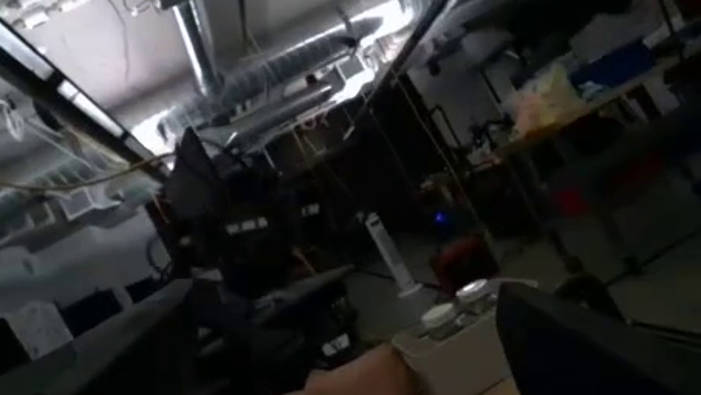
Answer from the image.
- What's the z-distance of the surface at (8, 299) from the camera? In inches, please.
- Roughly 172.4 in.
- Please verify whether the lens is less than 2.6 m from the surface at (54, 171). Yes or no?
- No.
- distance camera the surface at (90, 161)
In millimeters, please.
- Roughly 4467 mm.
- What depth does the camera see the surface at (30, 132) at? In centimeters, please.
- Roughly 372.2 cm.
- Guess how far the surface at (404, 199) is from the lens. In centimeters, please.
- Roughly 521.8 cm.
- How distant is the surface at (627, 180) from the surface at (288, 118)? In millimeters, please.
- Roughly 3237 mm.
